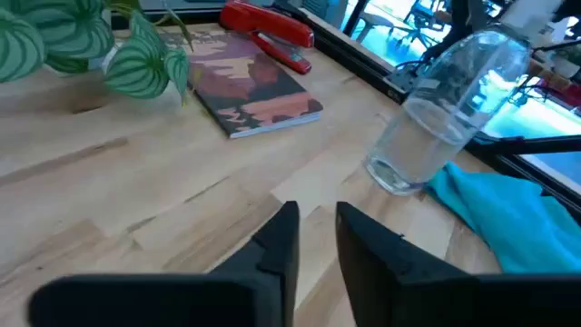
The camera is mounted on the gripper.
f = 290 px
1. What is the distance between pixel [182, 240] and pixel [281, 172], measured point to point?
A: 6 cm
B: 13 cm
B
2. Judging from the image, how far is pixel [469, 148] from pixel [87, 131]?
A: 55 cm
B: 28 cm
A
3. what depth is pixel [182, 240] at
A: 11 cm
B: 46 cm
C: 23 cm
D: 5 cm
C
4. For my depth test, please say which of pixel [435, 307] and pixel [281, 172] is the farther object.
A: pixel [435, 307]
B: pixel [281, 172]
B
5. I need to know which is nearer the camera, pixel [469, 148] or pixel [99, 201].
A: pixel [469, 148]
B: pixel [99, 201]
B
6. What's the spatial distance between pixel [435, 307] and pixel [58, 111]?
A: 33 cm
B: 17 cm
A
